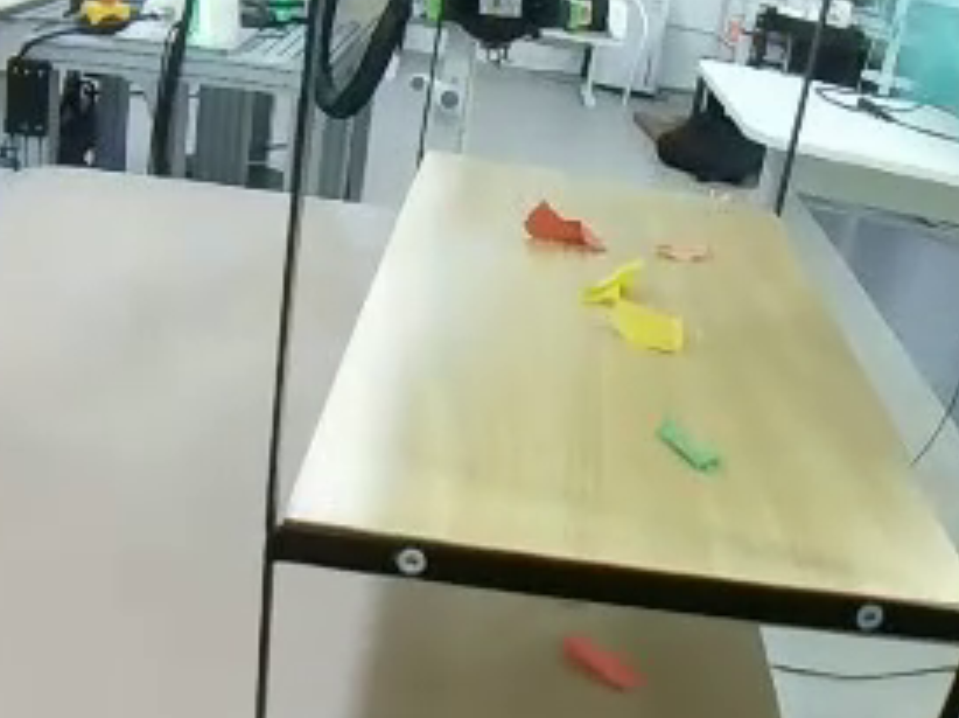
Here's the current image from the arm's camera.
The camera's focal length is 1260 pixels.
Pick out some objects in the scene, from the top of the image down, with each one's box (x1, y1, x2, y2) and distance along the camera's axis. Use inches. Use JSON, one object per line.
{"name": "orange paper scrap", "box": [609, 301, 686, 354], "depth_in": 19.6}
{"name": "orange paper scrap", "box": [564, 634, 640, 693], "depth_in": 22.2}

